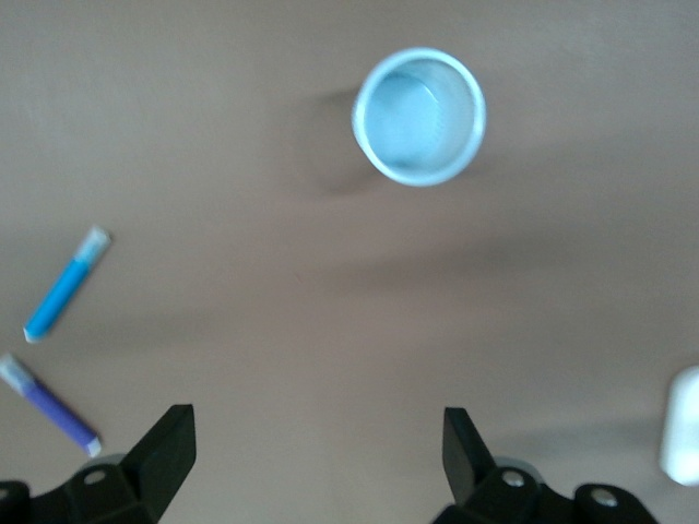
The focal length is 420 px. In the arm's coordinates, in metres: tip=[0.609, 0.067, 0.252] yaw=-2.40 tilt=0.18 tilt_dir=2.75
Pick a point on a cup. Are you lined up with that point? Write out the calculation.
Cup: pixel (418, 114)
Going straight down, the gripper lands at: (318, 252)
Gap right in the picture: about 0.095 m
Gap up in the picture: about 0.129 m
Picture right, in the arm's axes = (cos(yaw), sin(yaw)) = (cos(-2.40), sin(-2.40)) = (-0.737, -0.675)
Picture up, in the arm's axes = (-sin(yaw), cos(yaw)) = (0.675, -0.737)
Move = gap right * picture right + gap up * picture up = 0.095 * (-0.737, -0.675) + 0.129 * (0.675, -0.737) = (0.017, -0.159) m
Target = tip + move = (0.609, 0.067) + (0.017, -0.159) = (0.626, -0.092) m
Distance to move = sqrt(0.017^2 + (-0.159)^2) = 0.160 m
Lined up (within 0.02 m)? 0.160 >= 0.02, so no
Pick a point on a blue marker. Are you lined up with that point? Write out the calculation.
Blue marker: pixel (66, 283)
Going straight down, the gripper lands at: (318, 252)
Gap right in the picture: about -0.240 m
Gap up in the picture: about -0.022 m
Picture right, in the arm's axes = (cos(yaw), sin(yaw)) = (cos(-2.40), sin(-2.40)) = (-0.737, -0.675)
Picture up, in the arm's axes = (-sin(yaw), cos(yaw)) = (0.675, -0.737)
Move = gap right * picture right + gap up * picture up = -0.240 * (-0.737, -0.675) + (-0.022) * (0.675, -0.737) = (0.162, 0.178) m
Target = tip + move = (0.609, 0.067) + (0.162, 0.178) = (0.771, 0.245) m
Distance to move = sqrt(0.162^2 + 0.178^2) = 0.241 m
Lined up (within 0.02 m)? 0.241 >= 0.02, so no
